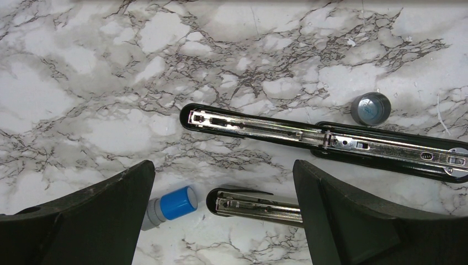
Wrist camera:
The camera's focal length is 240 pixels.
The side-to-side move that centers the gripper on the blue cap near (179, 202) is 5.0 cm to the left.
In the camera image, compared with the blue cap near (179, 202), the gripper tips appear higher.
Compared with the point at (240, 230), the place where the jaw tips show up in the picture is higher.
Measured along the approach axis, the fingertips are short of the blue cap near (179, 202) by 2.2 cm.
